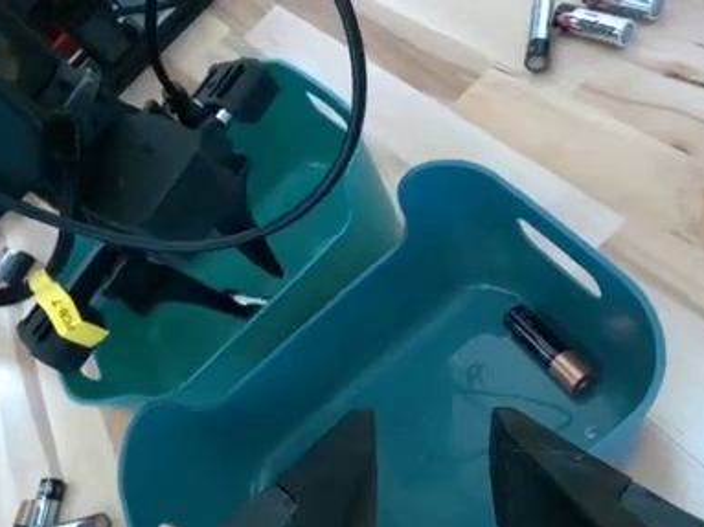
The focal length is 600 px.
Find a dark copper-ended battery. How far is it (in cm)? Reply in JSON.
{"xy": [567, 366], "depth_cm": 25.5}
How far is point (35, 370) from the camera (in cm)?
46.9
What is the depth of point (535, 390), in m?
0.268
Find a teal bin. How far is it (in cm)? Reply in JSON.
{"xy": [407, 355], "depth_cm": 30.6}
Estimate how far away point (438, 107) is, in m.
0.384
